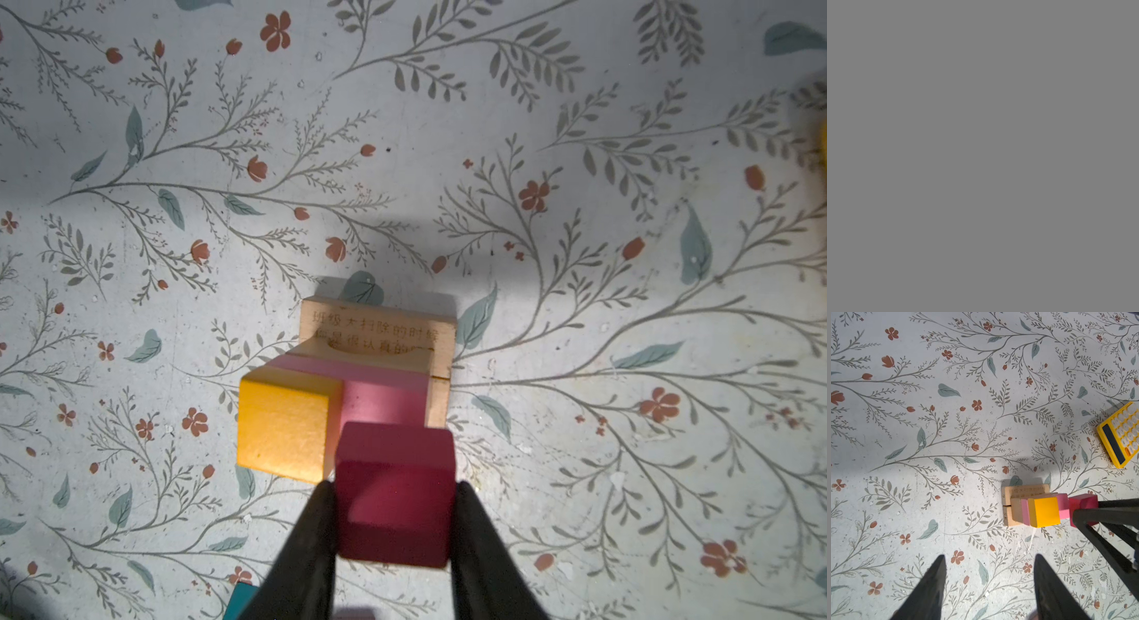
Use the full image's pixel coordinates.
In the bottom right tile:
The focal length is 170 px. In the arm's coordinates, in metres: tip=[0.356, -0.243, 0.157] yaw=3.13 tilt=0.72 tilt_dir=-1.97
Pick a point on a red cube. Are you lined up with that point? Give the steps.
Red cube: pixel (1084, 503)
Spot straight below the gripper: (953, 528)
Offset right in the image ~ 0.125 m
Offset up in the image ~ 0.030 m
Image right, in the arm's axes = (cos(yaw), sin(yaw)) = (cos(3.13), sin(3.13)) = (-1.000, 0.012)
Image up, in the arm's axes = (-sin(yaw), cos(yaw)) = (-0.012, -1.000)
Move = offset right * image right + offset up * image up = 0.125 * (-1.000, 0.012) + 0.030 * (-0.012, -1.000) = (-0.125, -0.028) m
Goal = tip + move = (0.356, -0.243) + (-0.125, -0.028) = (0.231, -0.271) m
Distance to move = sqrt((-0.125)**2 + (-0.028)**2) = 0.128 m
Lined up (within 0.02 m)? 0.128 >= 0.02, so no
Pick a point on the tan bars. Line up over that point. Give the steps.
Tan bars: pixel (1025, 489)
Spot straight below the gripper: (953, 528)
Offset right in the image ~ 0.100 m
Offset up in the image ~ 0.049 m
Image right, in the arm's axes = (cos(yaw), sin(yaw)) = (cos(3.13), sin(3.13)) = (-1.000, 0.012)
Image up, in the arm's axes = (-sin(yaw), cos(yaw)) = (-0.012, -1.000)
Move = offset right * image right + offset up * image up = 0.100 * (-1.000, 0.012) + 0.049 * (-0.012, -1.000) = (-0.101, -0.048) m
Goal = tip + move = (0.356, -0.243) + (-0.101, -0.048) = (0.255, -0.291) m
Distance to move = sqrt((-0.101)**2 + (-0.048)**2) = 0.112 m
Already lined up (within 0.02 m)? 0.112 >= 0.02, so no
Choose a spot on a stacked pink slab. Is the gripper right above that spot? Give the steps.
Stacked pink slab: pixel (1064, 506)
Spot straight below the gripper: (953, 528)
Offset right in the image ~ 0.116 m
Offset up in the image ~ 0.027 m
Image right, in the arm's axes = (cos(yaw), sin(yaw)) = (cos(3.13), sin(3.13)) = (-1.000, 0.012)
Image up, in the arm's axes = (-sin(yaw), cos(yaw)) = (-0.012, -1.000)
Move = offset right * image right + offset up * image up = 0.116 * (-1.000, 0.012) + 0.027 * (-0.012, -1.000) = (-0.116, -0.026) m
Goal = tip + move = (0.356, -0.243) + (-0.116, -0.026) = (0.240, -0.269) m
Distance to move = sqrt((-0.116)**2 + (-0.026)**2) = 0.119 m
Lined up (within 0.02 m)? 0.119 >= 0.02, so no
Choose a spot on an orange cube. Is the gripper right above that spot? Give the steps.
Orange cube: pixel (1046, 511)
Spot straight below the gripper: (953, 528)
Offset right in the image ~ 0.091 m
Offset up in the image ~ 0.023 m
Image right, in the arm's axes = (cos(yaw), sin(yaw)) = (cos(3.13), sin(3.13)) = (-1.000, 0.012)
Image up, in the arm's axes = (-sin(yaw), cos(yaw)) = (-0.012, -1.000)
Move = offset right * image right + offset up * image up = 0.091 * (-1.000, 0.012) + 0.023 * (-0.012, -1.000) = (-0.091, -0.022) m
Goal = tip + move = (0.356, -0.243) + (-0.091, -0.022) = (0.265, -0.265) m
Distance to move = sqrt((-0.091)**2 + (-0.022)**2) = 0.094 m
Lined up (within 0.02 m)? 0.094 >= 0.02, so no
